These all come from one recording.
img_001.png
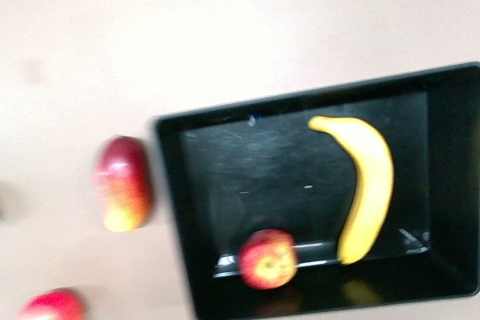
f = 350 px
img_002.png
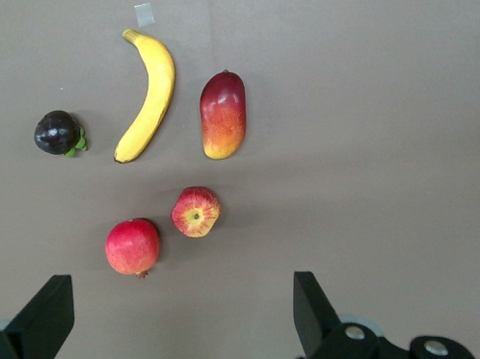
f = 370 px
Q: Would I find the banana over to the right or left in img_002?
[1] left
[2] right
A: [1] left
